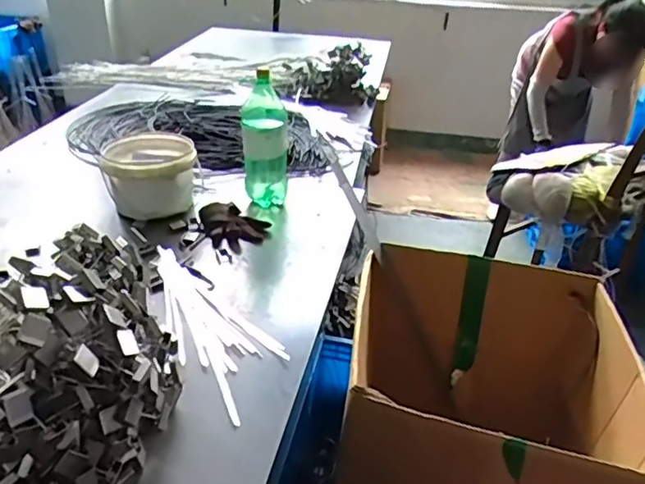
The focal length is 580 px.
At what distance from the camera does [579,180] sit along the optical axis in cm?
209.6

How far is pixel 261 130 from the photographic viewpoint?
4.572 ft

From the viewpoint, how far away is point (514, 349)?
4.186 feet

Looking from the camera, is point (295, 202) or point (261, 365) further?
point (295, 202)

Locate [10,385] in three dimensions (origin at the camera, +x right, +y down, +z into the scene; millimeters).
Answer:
(-347, 159, 645)

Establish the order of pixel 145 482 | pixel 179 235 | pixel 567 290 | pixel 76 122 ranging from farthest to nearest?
1. pixel 76 122
2. pixel 179 235
3. pixel 567 290
4. pixel 145 482

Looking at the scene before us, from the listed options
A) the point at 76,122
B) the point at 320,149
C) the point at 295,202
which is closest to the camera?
the point at 295,202

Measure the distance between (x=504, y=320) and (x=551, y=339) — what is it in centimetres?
10.7

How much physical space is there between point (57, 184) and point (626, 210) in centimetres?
188.4

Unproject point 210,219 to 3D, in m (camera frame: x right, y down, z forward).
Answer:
(-0.266, -0.054, 1.378)

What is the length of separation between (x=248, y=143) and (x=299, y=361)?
63.9 cm

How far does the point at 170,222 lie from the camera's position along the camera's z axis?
1.379m

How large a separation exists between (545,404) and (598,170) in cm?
120.7

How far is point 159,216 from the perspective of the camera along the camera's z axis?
4.596 feet

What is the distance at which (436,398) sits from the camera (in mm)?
1375

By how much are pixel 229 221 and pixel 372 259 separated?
35.4 cm

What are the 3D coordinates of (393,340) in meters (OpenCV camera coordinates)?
(0.165, 0.228, 1.351)

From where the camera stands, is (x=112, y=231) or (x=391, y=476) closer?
(x=391, y=476)

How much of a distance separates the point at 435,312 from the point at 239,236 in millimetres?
480

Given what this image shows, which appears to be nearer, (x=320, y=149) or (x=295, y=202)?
(x=295, y=202)

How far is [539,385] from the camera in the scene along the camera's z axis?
1.255m

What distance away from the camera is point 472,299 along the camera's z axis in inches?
52.01

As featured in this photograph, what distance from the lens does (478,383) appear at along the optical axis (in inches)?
52.81
